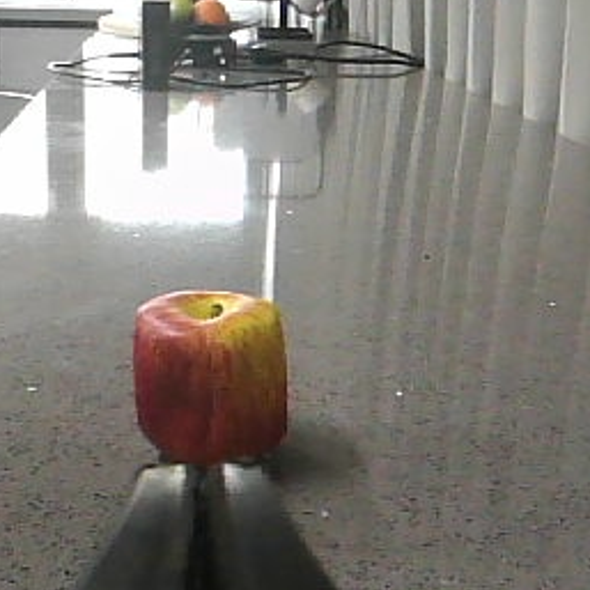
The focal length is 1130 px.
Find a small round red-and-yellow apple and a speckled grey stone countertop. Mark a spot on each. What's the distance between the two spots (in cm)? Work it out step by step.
Small round red-and-yellow apple: at (212, 375), depth ≈ 44.7 cm
Speckled grey stone countertop: at (575, 508), depth ≈ 44.9 cm
Offset in the image plane ≈ 15.2 cm
Depth offset = 44.9 - 44.7 = 0.2 cm
Distance = sqrt(offset in the image plane^2 + depth offset^2) = sqrt(15.2^2 + 0.2^2) = 15.2 cm
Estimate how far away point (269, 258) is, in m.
0.799
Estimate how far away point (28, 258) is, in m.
0.781
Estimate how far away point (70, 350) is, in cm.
60.1
